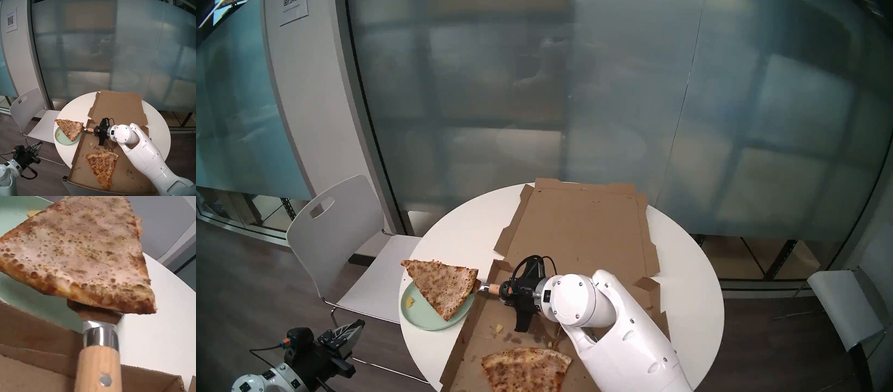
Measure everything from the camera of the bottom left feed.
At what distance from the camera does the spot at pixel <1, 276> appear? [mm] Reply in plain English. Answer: The spot at pixel <1, 276> sits 198 mm from the camera.
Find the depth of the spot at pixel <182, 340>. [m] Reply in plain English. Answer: The spot at pixel <182, 340> sits 0.335 m from the camera.
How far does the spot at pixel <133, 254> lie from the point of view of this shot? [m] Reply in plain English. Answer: Measured from the camera, the spot at pixel <133, 254> is 0.180 m away.
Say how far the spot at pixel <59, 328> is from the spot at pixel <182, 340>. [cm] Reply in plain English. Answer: In the real scene, the spot at pixel <59, 328> and the spot at pixel <182, 340> are separated by 24.0 cm, point to point.
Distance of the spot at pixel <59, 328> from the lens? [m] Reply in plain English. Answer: From the lens, the spot at pixel <59, 328> is about 0.155 m away.
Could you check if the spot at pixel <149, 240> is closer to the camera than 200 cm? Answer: yes
